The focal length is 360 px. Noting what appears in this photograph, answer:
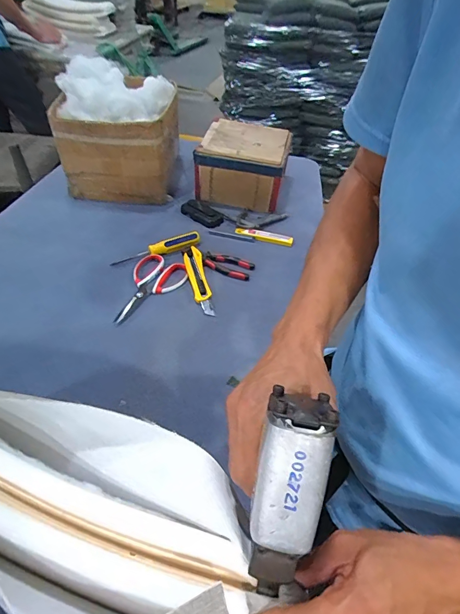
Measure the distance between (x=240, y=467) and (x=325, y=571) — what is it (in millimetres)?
96

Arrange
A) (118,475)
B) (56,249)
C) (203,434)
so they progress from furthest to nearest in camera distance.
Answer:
(56,249), (203,434), (118,475)

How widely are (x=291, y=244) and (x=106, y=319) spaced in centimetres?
44.2

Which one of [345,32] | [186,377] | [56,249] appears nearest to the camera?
[186,377]

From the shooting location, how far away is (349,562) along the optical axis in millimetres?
251

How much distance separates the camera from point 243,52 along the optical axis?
1755 mm

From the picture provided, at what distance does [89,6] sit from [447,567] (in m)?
2.845

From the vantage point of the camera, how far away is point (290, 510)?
0.218 meters

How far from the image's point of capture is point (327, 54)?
1825mm

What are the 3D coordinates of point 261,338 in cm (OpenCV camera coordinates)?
(5.6, 5.6, 64.9)

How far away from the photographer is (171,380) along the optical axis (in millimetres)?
577

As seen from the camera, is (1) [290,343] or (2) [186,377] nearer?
(1) [290,343]

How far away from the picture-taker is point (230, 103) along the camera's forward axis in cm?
193.4

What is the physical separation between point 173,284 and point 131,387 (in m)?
0.231

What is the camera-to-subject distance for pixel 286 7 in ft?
5.604

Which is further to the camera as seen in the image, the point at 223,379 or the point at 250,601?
the point at 223,379

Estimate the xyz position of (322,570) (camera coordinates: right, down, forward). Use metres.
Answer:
(0.066, 0.186, 0.258)

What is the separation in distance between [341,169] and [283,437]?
7.592ft

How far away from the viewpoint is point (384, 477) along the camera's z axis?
0.314 m

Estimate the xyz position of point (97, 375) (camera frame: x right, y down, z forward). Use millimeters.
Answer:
(-211, 109, 580)

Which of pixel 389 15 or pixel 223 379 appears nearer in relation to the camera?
pixel 389 15

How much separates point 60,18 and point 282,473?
8.713ft

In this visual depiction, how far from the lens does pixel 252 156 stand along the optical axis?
87.3cm
